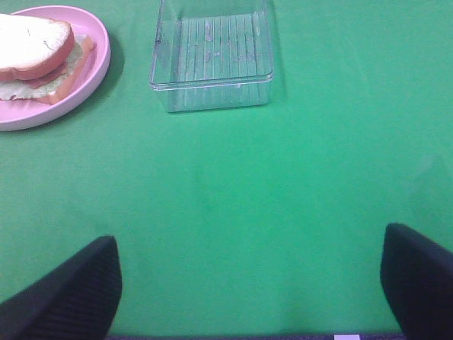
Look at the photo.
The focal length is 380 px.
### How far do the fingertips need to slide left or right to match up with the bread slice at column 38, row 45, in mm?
Best guess: 229 mm to the left.

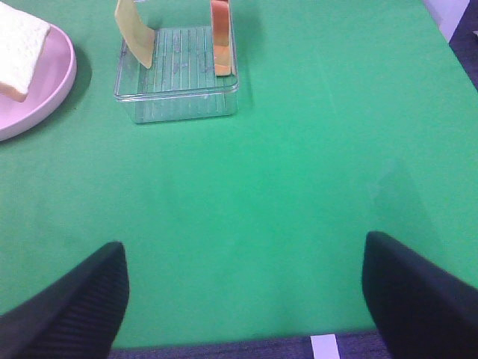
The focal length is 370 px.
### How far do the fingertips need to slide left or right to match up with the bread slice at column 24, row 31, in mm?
Best guess: 242 mm to the left.

